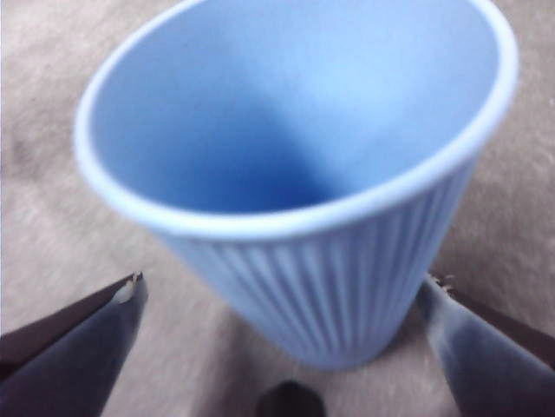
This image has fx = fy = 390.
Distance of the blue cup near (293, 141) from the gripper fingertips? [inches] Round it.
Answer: My estimate: 2 inches.
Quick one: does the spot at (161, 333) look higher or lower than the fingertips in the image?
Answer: The spot at (161, 333) is lower in the image.
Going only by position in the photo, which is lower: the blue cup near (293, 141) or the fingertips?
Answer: The fingertips are lower in the photo.
